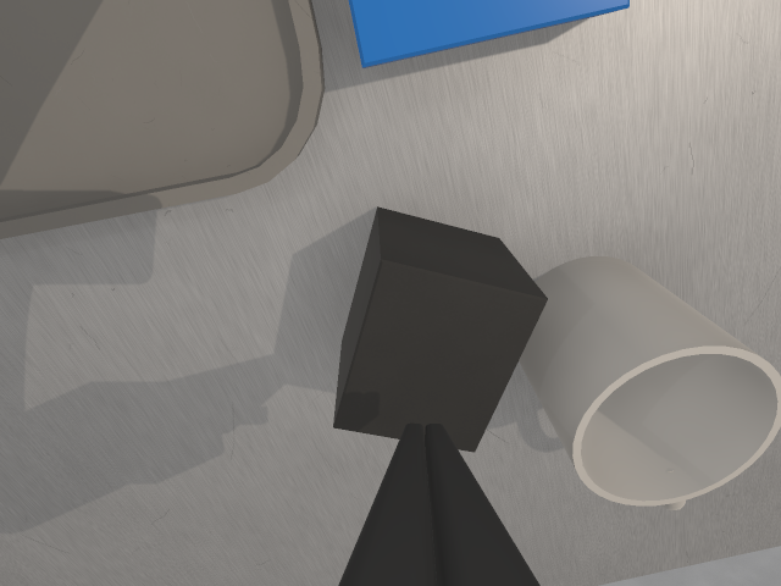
Question: How far to the side of the end effector does the mug lie? A rough figure will do.
Answer: 0.11 m to the right

Question: How far to the side of the end effector does the point at (762, 183) lie? A rough figure will do.
Answer: 0.16 m to the right

Question: How far to the side of the end effector does the point at (500, 203) lie? A rough figure will do.
Answer: 0.04 m to the right

Question: How far to the side of the end effector does the point at (62, 159) lie? A rough figure will do.
Answer: 0.14 m to the left

Question: Relative to the claw's center line in the wrist camera, how far up or down is the box at (432, 330)? A rough figure will do.
Answer: 0.02 m up

Question: From the fingertips, how far forward (along the gripper axis) is the mug? A rough figure will do.
Answer: 0.06 m

Question: Is the point at (762, 183) higher or lower than the gripper's aim point in the wrist camera, and by what distance? A rough figure will do.
Answer: 0.06 m up

